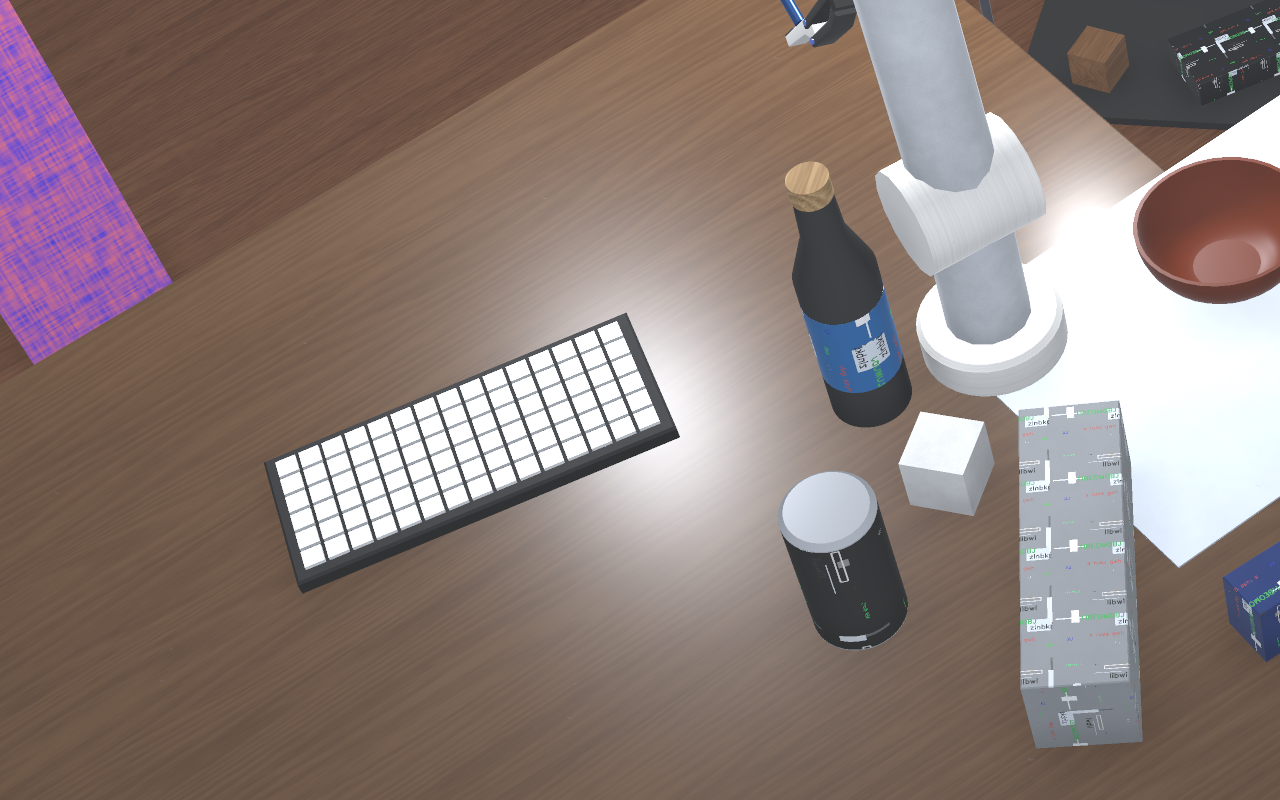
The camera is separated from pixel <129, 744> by 1.90 m.
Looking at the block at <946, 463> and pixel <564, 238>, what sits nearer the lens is the block at <946, 463>.
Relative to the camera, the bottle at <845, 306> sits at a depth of 1.81 m.
